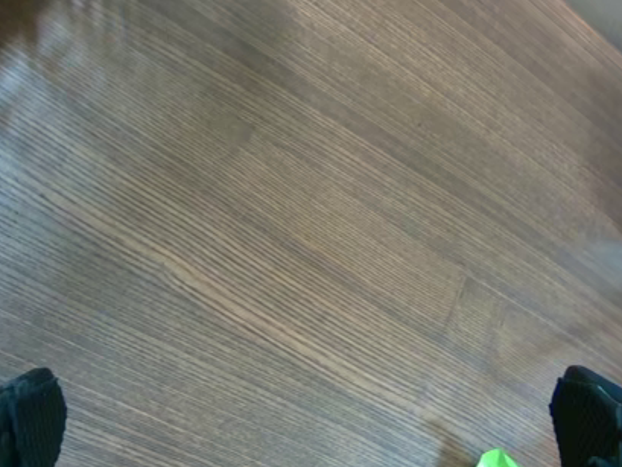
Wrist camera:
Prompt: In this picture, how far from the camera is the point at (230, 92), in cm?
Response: 28.1 cm.

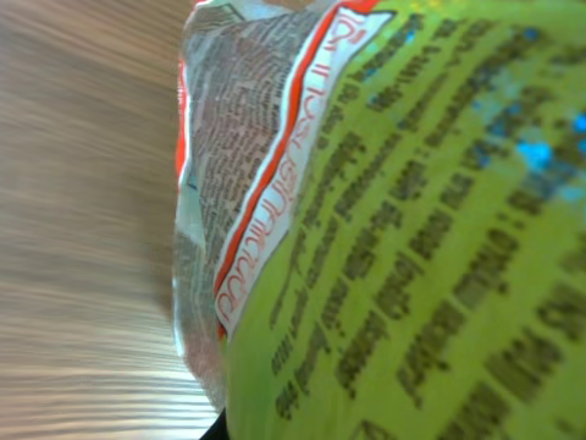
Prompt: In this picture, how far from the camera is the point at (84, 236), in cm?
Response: 15.1 cm.

